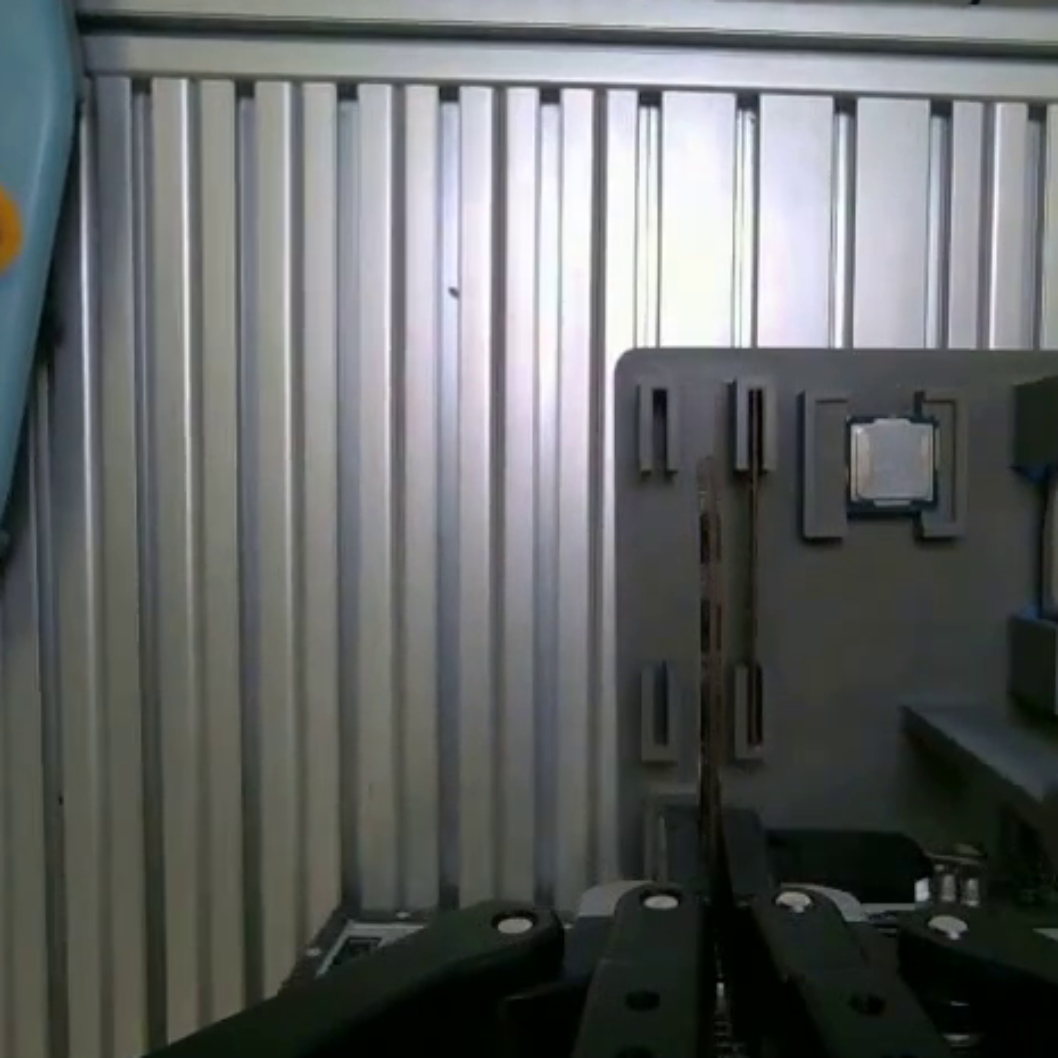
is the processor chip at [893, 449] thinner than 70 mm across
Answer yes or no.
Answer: yes
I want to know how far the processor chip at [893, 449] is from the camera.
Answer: Close to 34.5 cm.
